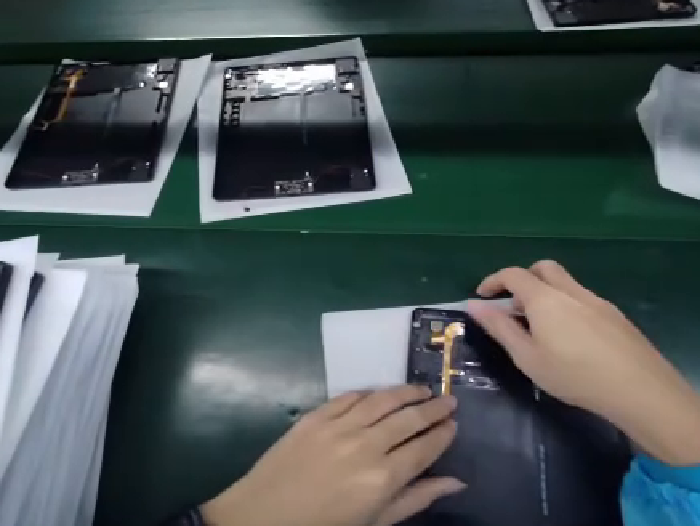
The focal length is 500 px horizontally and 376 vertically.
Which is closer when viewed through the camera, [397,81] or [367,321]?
[367,321]

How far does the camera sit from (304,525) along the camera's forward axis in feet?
0.936

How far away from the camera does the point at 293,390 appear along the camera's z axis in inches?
15.04

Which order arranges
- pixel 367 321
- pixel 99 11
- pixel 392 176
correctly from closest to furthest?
1. pixel 367 321
2. pixel 392 176
3. pixel 99 11

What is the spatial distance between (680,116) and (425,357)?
0.377 m

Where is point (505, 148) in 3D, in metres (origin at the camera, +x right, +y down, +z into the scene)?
(0.146, -0.142, 0.458)

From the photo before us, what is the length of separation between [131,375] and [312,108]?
367mm

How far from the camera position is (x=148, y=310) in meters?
0.408

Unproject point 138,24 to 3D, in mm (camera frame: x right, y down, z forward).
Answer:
(-275, -409, 587)

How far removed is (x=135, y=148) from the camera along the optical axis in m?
0.494

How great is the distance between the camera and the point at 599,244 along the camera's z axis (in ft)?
1.383

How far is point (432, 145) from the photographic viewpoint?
1.519 feet

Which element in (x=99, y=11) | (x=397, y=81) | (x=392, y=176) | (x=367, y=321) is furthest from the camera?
(x=99, y=11)

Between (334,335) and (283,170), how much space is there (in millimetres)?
211

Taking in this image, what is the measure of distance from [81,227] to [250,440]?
11.53 inches

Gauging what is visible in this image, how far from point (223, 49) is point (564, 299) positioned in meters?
0.509

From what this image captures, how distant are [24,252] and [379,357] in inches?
10.25

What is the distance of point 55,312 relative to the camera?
0.307m

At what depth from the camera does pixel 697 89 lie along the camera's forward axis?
0.455m

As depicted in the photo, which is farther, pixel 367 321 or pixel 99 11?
pixel 99 11

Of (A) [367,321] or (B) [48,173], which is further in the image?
(B) [48,173]

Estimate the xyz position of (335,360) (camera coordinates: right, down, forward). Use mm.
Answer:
(-12, 94, 385)

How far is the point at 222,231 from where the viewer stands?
0.446 m
